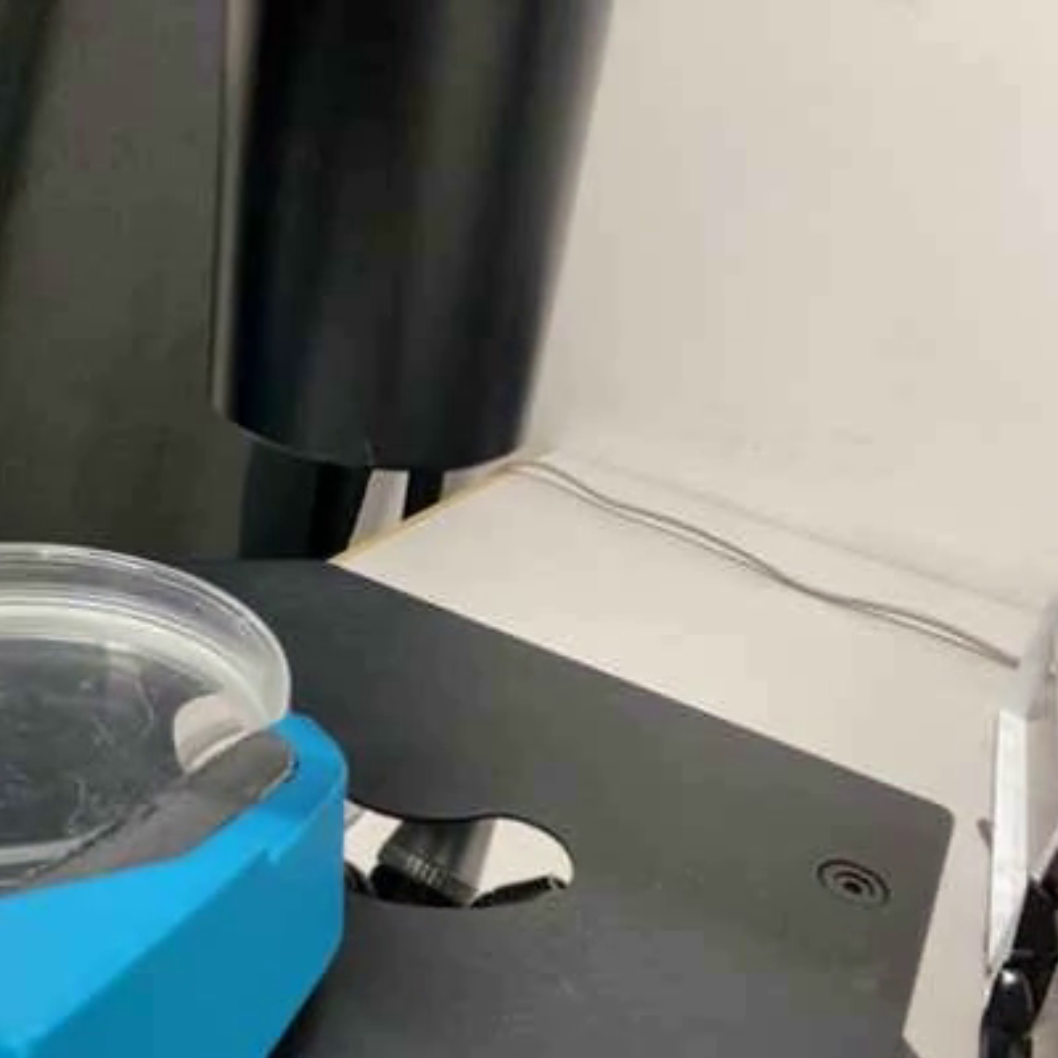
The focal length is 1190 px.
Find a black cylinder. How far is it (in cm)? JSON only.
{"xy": [400, 146], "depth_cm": 14.2}
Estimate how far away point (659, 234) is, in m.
0.843
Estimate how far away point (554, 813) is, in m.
0.227
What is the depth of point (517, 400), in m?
0.164
